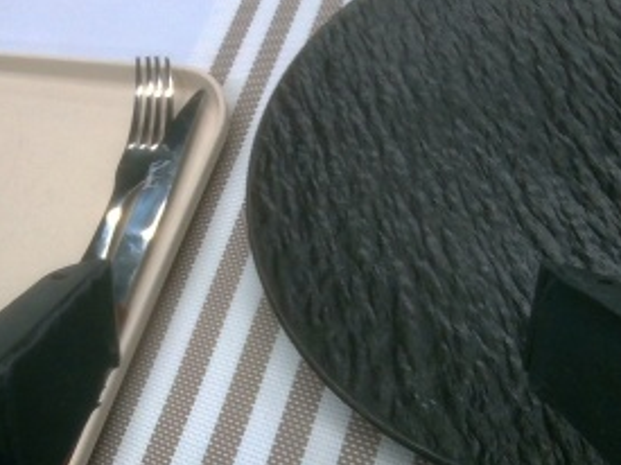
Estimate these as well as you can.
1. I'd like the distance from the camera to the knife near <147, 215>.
20.9 centimeters, roughly.
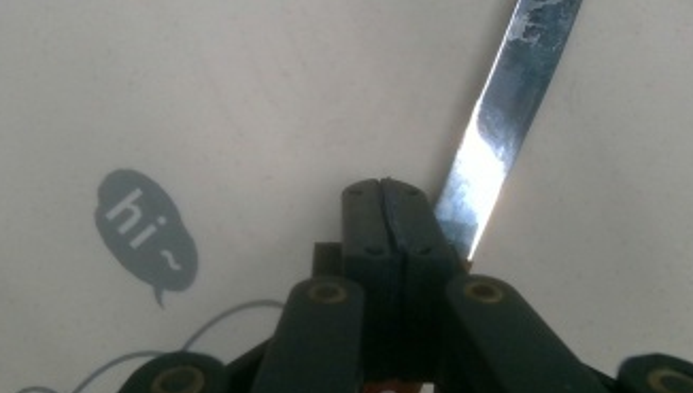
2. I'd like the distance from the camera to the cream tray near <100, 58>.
10.8 centimeters, roughly.
